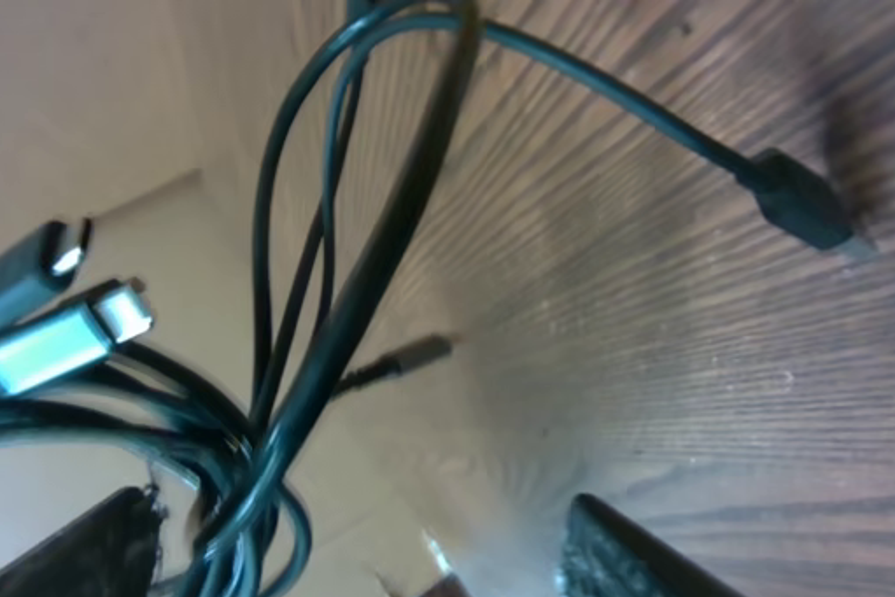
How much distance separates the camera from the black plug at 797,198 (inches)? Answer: 4.6 inches
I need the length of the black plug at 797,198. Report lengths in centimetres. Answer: 2.9 centimetres
